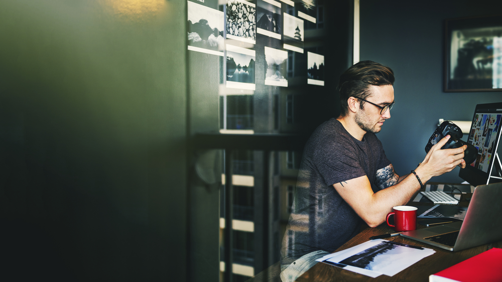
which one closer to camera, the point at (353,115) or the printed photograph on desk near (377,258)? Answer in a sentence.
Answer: From the camera's viewpoint, the closer of the point at (353,115) and the printed photograph on desk near (377,258) is the printed photograph on desk near (377,258).
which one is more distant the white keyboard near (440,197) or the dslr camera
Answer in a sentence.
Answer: Of the two, the white keyboard near (440,197) and the dslr camera, the farther is the white keyboard.
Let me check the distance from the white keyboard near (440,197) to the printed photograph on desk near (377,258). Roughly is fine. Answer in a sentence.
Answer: The vector from the white keyboard near (440,197) to the printed photograph on desk near (377,258) has a length of 0.7 m.
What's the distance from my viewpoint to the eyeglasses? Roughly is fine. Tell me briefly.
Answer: The camera depth at the eyeglasses is 1.5 m.
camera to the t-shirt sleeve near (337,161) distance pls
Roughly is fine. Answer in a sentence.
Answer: The camera is separated from the t-shirt sleeve near (337,161) by 1.4 m.
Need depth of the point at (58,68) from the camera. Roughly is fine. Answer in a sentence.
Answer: The point at (58,68) appears at a camera distance of 1.0 m.
